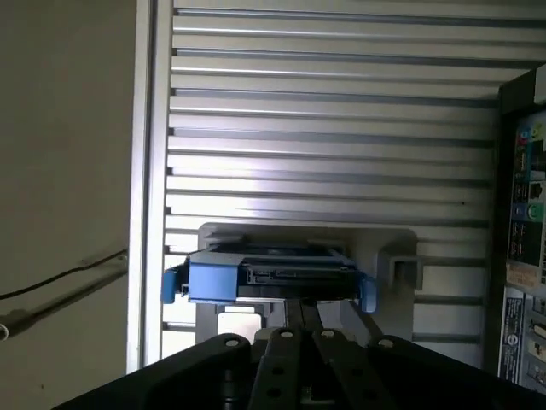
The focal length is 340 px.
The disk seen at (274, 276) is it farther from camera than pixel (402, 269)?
No.
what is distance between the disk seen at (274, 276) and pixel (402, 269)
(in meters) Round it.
Approximately 0.18 m.
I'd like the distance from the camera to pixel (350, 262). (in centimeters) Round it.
Approximately 20 cm.
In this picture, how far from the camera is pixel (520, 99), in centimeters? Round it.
Approximately 28 cm.
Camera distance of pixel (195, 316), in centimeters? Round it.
Approximately 34 cm.
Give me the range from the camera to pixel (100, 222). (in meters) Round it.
Approximately 1.16 m.
